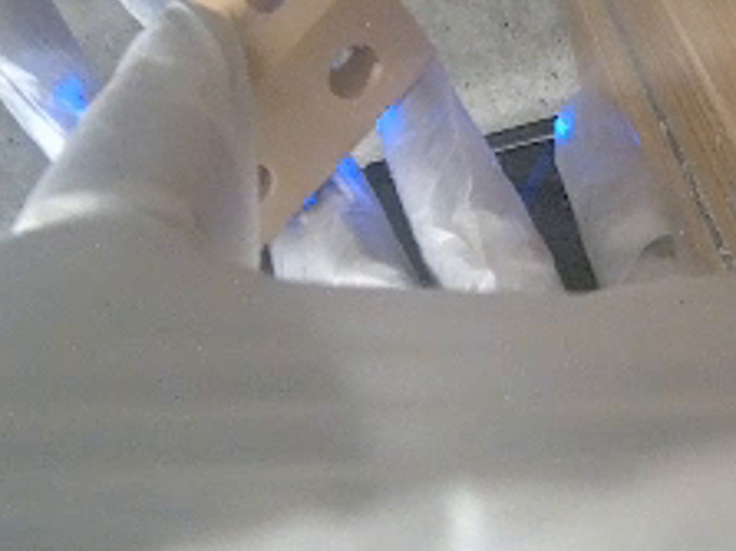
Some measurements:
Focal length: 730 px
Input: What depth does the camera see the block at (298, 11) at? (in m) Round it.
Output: Approximately 0.14 metres.
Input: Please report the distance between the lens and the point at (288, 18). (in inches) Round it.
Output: 5 inches from the camera.
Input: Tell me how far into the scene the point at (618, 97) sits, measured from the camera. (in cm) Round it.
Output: Maybe 57 centimetres.
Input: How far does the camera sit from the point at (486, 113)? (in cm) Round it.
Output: 92 centimetres.
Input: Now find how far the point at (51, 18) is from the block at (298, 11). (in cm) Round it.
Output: Roughly 9 centimetres.
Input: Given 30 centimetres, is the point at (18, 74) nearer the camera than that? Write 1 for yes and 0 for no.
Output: 1
